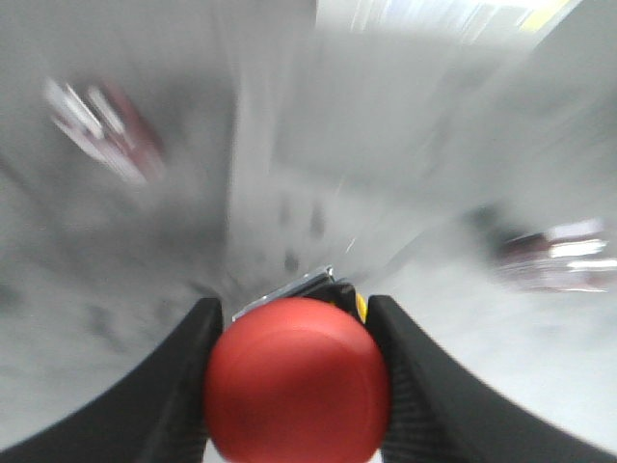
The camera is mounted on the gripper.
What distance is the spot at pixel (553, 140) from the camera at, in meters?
0.281 meters
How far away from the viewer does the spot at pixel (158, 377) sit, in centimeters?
8.1 centimeters
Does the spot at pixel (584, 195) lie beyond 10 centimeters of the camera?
yep
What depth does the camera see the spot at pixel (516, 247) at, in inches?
10.4 inches
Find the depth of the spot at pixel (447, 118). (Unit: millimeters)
285 millimeters
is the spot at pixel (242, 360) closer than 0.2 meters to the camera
yep
